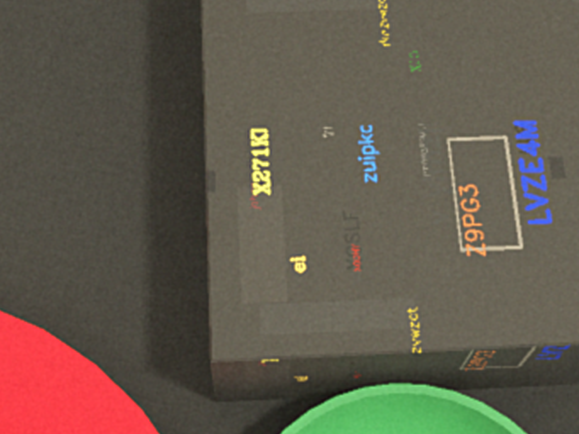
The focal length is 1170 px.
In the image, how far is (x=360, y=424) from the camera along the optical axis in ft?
1.28

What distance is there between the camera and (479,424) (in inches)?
15.17

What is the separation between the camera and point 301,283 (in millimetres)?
368

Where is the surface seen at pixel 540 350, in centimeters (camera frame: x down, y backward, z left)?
(4.1, -36.7, -7.8)

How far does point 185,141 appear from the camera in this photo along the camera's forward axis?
446mm

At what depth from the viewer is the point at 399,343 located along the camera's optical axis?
1.186 feet

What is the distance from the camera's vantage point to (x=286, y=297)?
366 millimetres

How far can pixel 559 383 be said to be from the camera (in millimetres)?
414

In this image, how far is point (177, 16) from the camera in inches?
18.36

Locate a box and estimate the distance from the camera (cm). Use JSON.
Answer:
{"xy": [433, 90], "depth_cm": 39.3}
